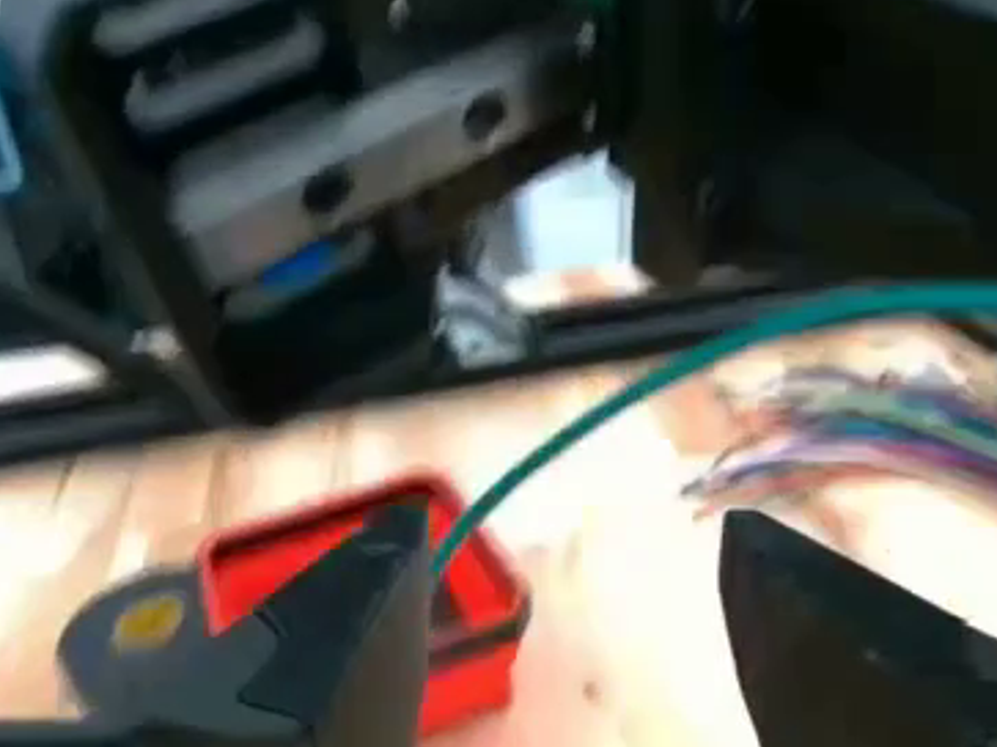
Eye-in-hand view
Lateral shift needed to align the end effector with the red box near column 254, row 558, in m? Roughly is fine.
Close to 0.12 meters to the left.
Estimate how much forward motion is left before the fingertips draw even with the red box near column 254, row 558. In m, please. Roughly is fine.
0.24 meters in the pointing direction.
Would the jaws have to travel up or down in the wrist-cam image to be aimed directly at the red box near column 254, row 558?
That's a move down.
